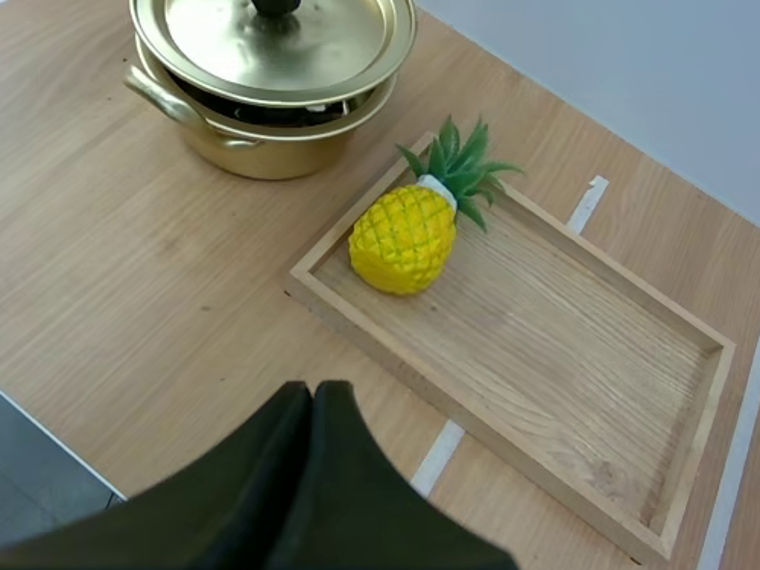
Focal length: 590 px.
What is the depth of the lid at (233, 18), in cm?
36.3
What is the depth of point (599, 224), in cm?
45.9
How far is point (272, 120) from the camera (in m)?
0.34
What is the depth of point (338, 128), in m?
0.36
